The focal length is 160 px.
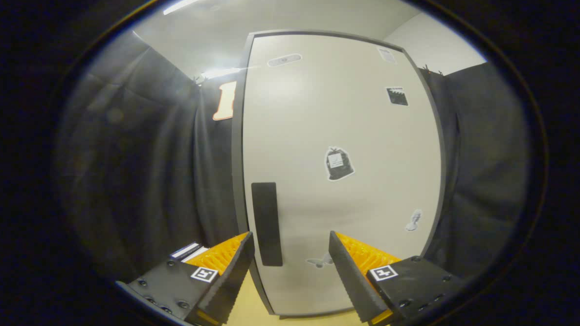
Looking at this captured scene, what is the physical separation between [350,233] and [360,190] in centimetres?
7.3

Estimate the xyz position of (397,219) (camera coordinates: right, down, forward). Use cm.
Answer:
(16.9, 10.0, 19.5)

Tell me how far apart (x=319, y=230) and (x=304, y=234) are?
22 millimetres

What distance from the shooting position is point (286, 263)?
0.641 feet

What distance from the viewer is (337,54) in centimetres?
21.2

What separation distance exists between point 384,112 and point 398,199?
0.510 feet

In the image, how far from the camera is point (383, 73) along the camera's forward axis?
0.676 ft

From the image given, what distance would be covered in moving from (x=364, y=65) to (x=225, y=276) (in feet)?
1.152

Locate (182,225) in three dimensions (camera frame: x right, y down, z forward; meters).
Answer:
(-0.584, 0.372, 0.652)

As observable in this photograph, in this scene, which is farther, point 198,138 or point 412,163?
point 198,138

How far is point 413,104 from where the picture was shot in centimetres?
20.1

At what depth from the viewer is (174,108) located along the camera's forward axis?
67.6cm

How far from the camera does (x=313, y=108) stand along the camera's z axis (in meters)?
0.210

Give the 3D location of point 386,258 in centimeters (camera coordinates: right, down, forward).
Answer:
(6.4, 7.3, 7.4)

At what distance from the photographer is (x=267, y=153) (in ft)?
0.682

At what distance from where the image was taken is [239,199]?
0.205 meters

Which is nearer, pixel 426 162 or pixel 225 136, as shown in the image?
pixel 426 162

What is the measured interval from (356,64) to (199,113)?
0.973 metres

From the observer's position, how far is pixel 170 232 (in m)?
0.568

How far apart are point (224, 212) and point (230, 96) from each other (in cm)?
88.3
